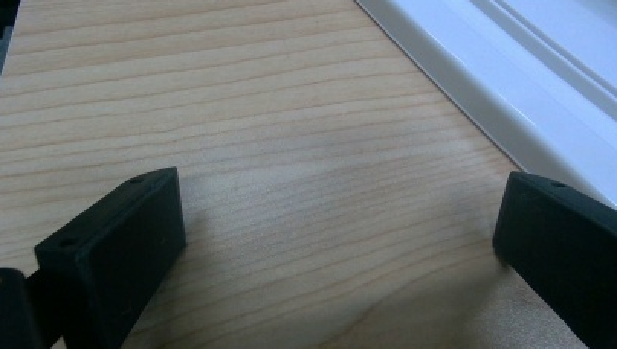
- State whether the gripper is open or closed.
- The gripper is open.
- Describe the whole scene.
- The view looks down on a pale surface with wavy wood grain. Two black gripper fingers come in from the left and right edges, with nothing between them but the bare surface. A smooth white object with a raised edge fills the upper right corner.
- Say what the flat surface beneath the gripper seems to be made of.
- It seems to be made of wood or a wood-look laminate with a pale grain.
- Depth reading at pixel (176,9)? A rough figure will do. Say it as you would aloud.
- one hundred forty-three millimetres
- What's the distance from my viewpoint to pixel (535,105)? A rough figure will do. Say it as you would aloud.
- one hundred seventeen millimetres
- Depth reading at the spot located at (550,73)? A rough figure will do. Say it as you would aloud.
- one hundred twenty-six millimetres
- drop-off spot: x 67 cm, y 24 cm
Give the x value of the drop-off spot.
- 67 cm
